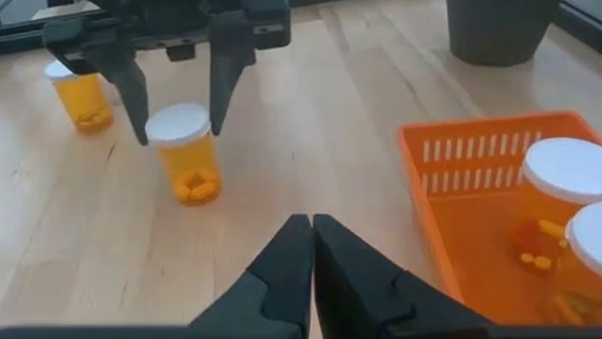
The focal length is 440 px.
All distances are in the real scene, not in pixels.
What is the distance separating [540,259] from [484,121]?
0.090m

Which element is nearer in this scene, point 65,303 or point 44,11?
point 65,303

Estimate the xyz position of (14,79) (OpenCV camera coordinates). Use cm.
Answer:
(-35.9, -11.3, 52.4)

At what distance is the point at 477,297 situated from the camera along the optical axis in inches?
9.91

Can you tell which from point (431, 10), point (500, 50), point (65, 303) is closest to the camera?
point (65, 303)

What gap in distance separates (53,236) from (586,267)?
1.077ft

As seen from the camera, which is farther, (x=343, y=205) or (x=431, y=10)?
(x=431, y=10)

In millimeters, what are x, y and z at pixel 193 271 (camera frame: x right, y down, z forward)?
(-70, 66, 281)

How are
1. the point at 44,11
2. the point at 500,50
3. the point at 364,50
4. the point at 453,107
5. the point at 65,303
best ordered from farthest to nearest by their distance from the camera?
1. the point at 44,11
2. the point at 364,50
3. the point at 500,50
4. the point at 453,107
5. the point at 65,303

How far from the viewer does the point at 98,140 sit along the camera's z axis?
1.333 feet

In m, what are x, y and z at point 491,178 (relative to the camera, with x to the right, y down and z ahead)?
(0.129, 0.006, 0.309)

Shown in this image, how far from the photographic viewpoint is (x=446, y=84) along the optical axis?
424 mm

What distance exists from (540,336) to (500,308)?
0.776ft

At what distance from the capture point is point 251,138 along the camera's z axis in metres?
0.387

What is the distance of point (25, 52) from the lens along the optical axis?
58.4cm

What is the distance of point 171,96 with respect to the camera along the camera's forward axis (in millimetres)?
455

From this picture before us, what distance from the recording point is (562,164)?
0.236 m

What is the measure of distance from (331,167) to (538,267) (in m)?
0.154

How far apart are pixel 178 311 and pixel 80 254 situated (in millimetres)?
94

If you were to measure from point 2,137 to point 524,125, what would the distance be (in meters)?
0.468

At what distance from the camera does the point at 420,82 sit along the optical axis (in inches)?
17.04

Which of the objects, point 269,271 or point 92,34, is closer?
point 269,271

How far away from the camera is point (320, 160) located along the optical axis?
1.168ft
